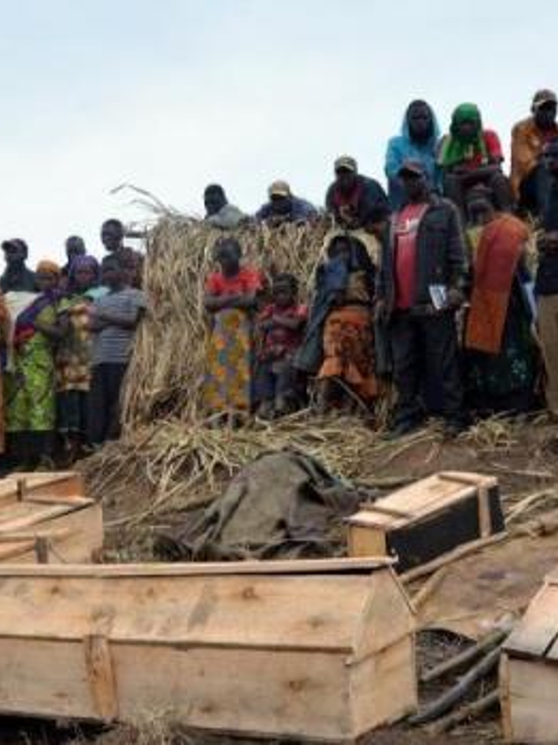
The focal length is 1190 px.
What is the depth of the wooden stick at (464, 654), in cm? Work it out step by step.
Edge pixels: (421, 682), (510, 628)
Physical size: about 34.3 cm
Size in the image = sqrt((510 - 421)^2 + (682 - 628)^2) = 104 px
Depth = focal length * physical size / size in the image = 1190 * 34.3 / 104 = 392.5 cm
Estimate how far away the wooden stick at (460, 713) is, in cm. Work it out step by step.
Edge pixels: (429, 733), (500, 695)
Physical size: about 23.6 cm
Size in the image = sqrt((500 - 429)^2 + (733 - 695)^2) = 81 px
Depth = focal length * physical size / size in the image = 1190 * 23.6 / 81 = 346.7 cm
